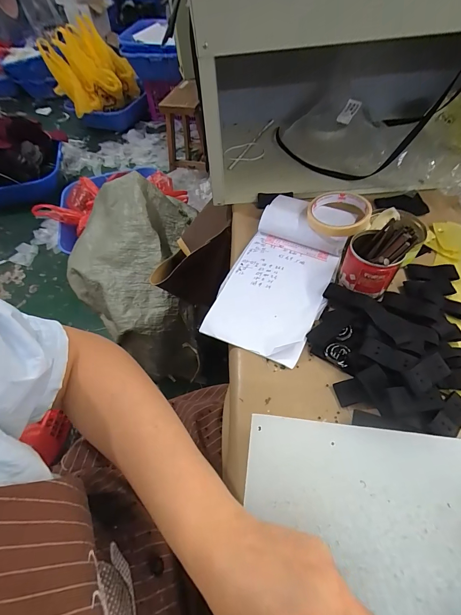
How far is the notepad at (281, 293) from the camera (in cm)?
42.5
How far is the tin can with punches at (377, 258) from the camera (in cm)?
38.6
